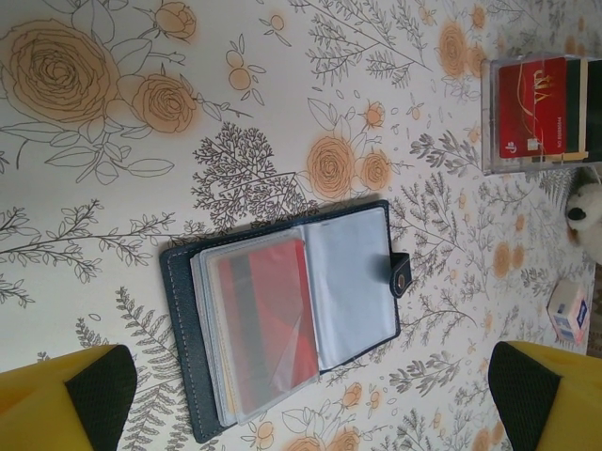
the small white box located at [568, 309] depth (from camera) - 466 millimeters
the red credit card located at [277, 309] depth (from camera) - 204 millimeters
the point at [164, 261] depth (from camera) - 172 millimeters
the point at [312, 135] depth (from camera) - 224 millimeters
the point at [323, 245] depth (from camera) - 223 millimeters
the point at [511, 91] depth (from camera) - 341 millimeters
